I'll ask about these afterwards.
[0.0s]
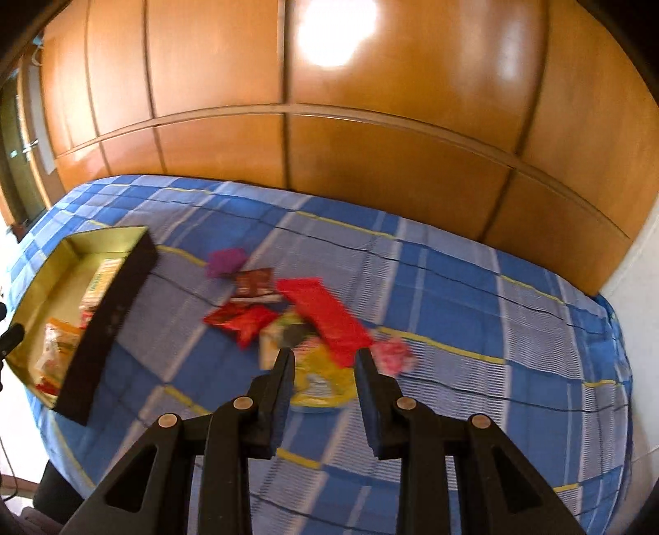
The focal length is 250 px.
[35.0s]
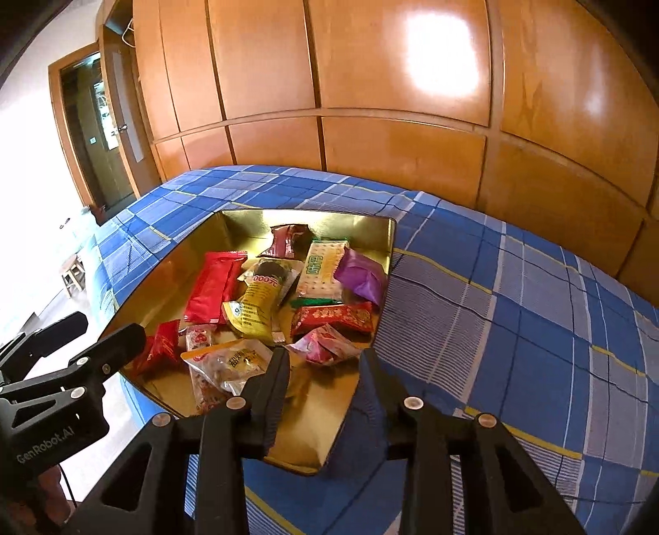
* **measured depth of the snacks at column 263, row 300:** 237 millimetres
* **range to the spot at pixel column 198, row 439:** 62 millimetres
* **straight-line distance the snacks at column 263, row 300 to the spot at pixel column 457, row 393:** 196 millimetres
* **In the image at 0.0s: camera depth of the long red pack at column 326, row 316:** 246 millimetres
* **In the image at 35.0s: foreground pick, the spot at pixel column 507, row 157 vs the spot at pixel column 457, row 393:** The spot at pixel column 457, row 393
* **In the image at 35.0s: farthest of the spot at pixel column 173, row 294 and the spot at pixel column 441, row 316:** The spot at pixel column 173, row 294
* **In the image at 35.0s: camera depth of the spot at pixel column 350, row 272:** 247 millimetres
